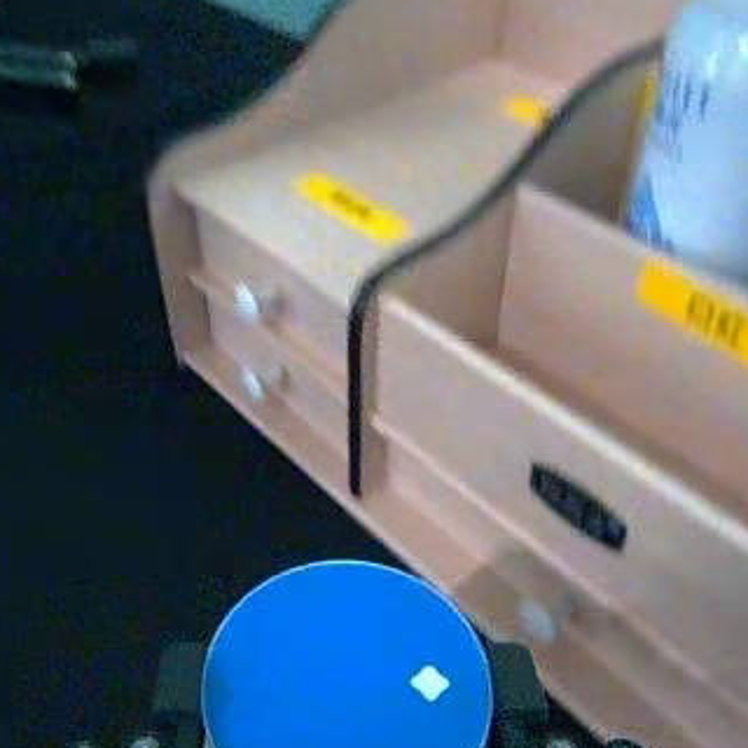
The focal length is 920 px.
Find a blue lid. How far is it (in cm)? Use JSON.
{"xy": [347, 674], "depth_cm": 15.1}
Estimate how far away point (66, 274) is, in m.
0.45
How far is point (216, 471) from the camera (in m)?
0.34
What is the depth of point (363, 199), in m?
0.32
